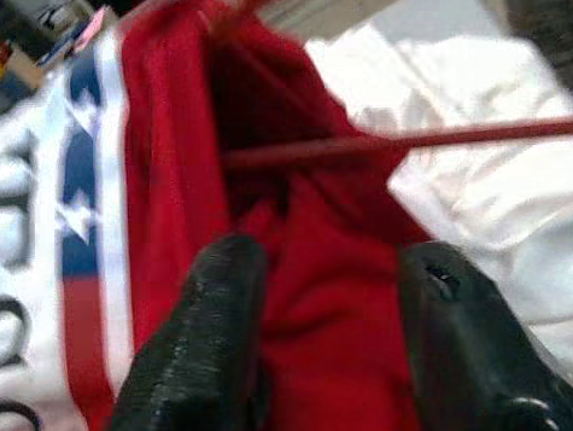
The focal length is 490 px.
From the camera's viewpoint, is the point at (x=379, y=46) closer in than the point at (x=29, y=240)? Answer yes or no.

no

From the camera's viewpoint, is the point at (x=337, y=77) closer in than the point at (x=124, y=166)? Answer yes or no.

no

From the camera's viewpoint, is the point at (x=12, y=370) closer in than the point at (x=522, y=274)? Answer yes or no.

yes

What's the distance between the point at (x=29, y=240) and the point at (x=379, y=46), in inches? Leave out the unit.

11.6

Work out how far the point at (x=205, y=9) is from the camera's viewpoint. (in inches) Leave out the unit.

5.2

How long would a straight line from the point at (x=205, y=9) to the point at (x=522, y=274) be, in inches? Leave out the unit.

6.3

